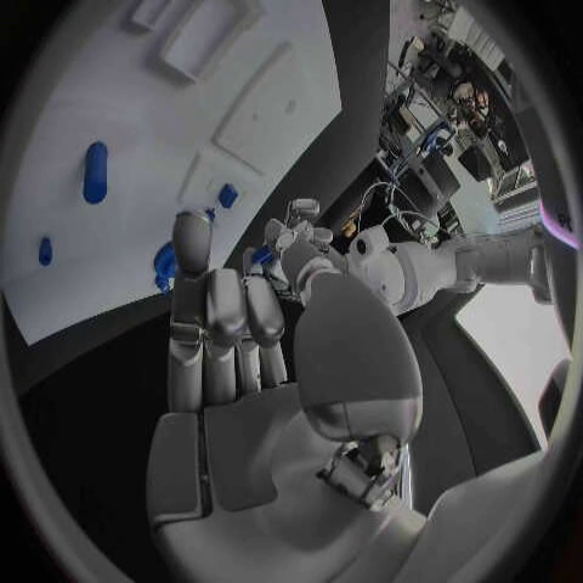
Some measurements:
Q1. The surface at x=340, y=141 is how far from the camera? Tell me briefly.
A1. The surface at x=340, y=141 has a depth from the camera of 295 mm.

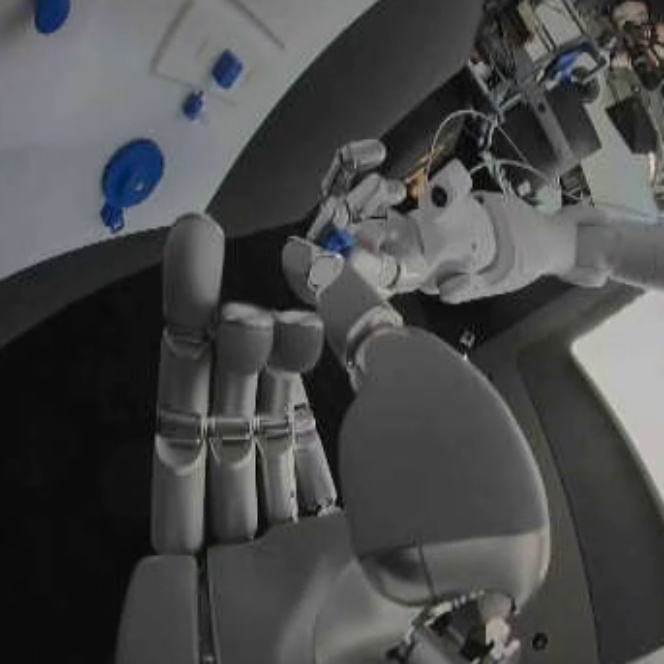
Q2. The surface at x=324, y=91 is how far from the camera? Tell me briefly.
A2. The surface at x=324, y=91 has a depth from the camera of 318 mm.

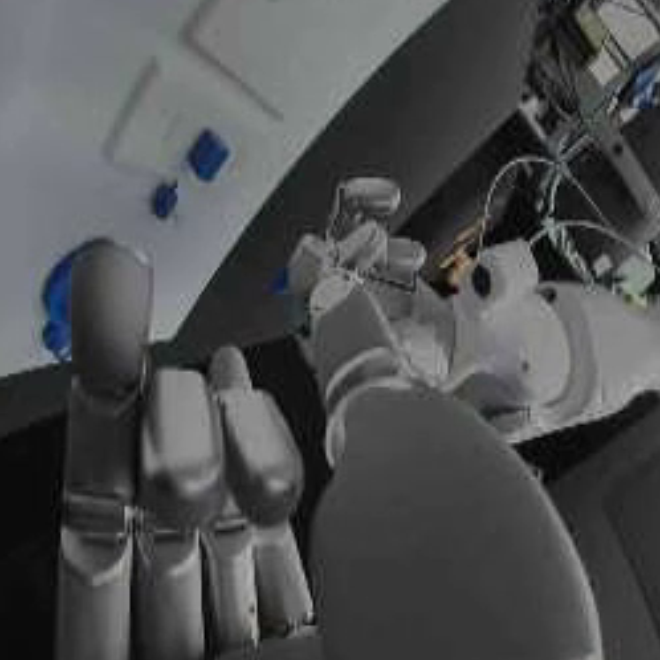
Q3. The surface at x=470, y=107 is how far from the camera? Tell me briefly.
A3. The surface at x=470, y=107 has a depth from the camera of 486 mm.

